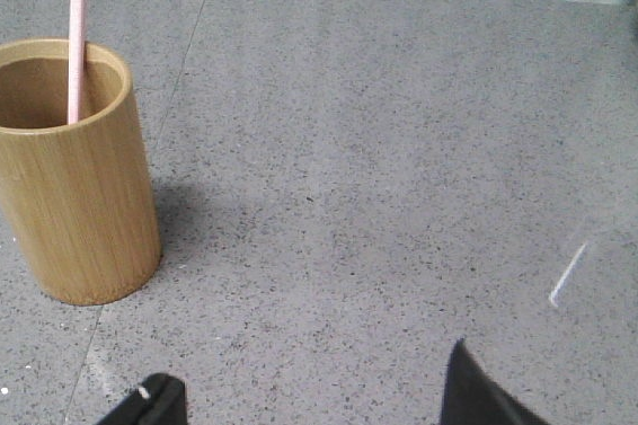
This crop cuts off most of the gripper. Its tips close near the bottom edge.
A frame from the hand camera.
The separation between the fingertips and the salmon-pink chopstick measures 24.6 centimetres.
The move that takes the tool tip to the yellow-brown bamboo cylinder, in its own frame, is 11.5 centimetres to the left, 1.8 centimetres up and 15.7 centimetres forward.
